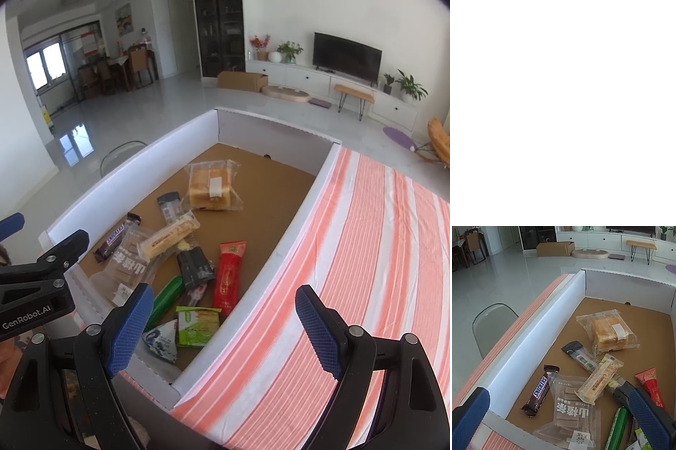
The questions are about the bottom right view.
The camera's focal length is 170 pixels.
am i right that the white-walled box near (529, 338) is further from camera than the green stick near (616, 432)
1: No
2: Yes
Answer: 2
Guess how far the yellow bar near (600, 379) is from the lens.
1: 0.27 m
2: 0.50 m
Answer: 1
the red tube near (651, 388) further from lens than the bagged bread near (609, 332)
1: Yes
2: No
Answer: 2
Estimate the camera's range to the grey chair near (491, 322).
1: 0.30 m
2: 0.73 m
3: 0.47 m
4: 0.19 m
Answer: 2
The yellow bar near (600, 379) and the green stick near (616, 432): distance?
1: 0.10 m
2: 0.06 m
3: 0.17 m
Answer: 1
is point (486, 294) closer than 1.5 m to the camera
1: Yes
2: No
Answer: 2
